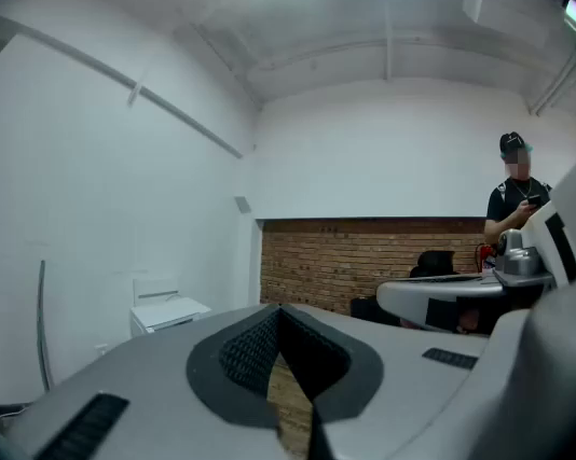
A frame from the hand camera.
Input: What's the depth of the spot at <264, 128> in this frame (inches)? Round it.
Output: ~73 inches.
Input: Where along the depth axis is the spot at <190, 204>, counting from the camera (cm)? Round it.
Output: ~118 centimetres.
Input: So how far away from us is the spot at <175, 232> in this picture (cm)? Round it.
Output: ~106 centimetres.
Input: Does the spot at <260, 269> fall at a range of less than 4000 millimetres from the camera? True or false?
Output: True.
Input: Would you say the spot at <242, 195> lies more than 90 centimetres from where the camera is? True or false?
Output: True.
